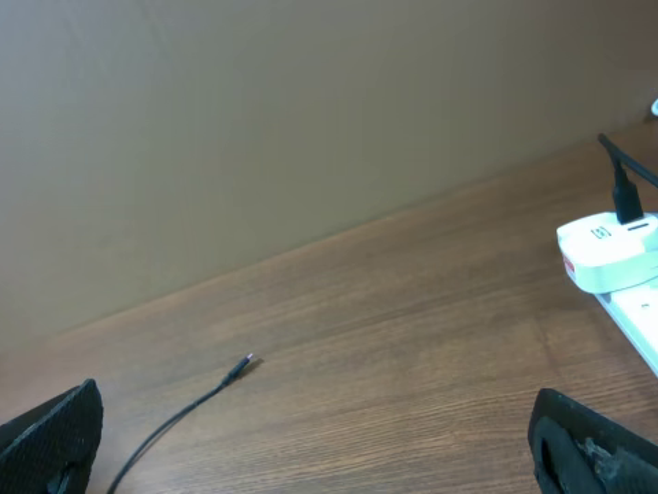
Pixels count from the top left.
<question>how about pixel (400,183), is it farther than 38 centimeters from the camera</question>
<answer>Yes</answer>
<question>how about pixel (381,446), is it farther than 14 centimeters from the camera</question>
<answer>Yes</answer>
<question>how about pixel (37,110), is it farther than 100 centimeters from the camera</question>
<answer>No</answer>
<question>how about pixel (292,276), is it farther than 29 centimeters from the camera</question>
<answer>Yes</answer>
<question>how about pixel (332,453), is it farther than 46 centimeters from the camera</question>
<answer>No</answer>
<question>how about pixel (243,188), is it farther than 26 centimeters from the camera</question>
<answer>Yes</answer>
